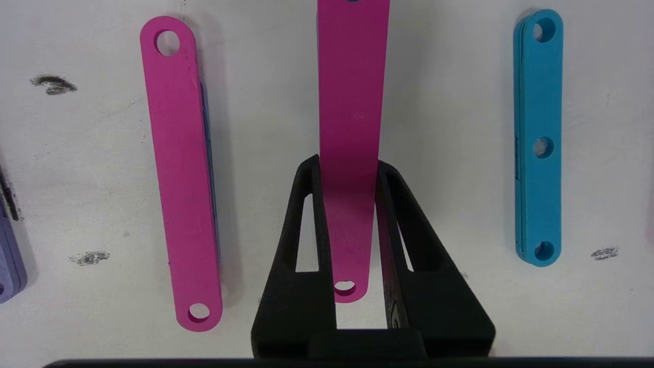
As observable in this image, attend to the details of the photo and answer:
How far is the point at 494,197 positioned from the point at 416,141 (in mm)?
49

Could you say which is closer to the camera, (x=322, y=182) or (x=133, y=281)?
(x=322, y=182)

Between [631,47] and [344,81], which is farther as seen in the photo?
[631,47]

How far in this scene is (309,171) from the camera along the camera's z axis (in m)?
0.11

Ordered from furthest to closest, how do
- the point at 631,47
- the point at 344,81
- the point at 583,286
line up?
the point at 583,286 > the point at 631,47 > the point at 344,81

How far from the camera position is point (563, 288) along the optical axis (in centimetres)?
17.3

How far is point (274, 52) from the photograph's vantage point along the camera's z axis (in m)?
0.14

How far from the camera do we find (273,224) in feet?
0.50

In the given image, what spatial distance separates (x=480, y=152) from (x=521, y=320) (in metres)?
0.10

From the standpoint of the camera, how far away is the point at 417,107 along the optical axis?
15.0cm

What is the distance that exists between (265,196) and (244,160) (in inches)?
0.73

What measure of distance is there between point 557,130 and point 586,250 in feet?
0.23

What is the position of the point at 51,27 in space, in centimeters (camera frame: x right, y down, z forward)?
(-10.9, -6.2, 13.1)

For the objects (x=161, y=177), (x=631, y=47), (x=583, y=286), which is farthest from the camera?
(x=583, y=286)

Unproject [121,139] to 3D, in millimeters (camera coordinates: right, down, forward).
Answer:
(-87, -18, 141)

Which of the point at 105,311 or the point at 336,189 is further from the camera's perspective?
the point at 105,311

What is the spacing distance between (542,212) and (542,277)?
0.04m

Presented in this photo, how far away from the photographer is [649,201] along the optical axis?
16.9cm

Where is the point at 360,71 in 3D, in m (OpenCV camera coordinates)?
(0.011, -0.032, 0.097)

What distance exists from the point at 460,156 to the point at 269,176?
0.09 m

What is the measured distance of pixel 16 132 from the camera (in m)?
0.14

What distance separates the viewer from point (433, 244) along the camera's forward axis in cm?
8.6

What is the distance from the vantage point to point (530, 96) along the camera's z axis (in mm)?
146
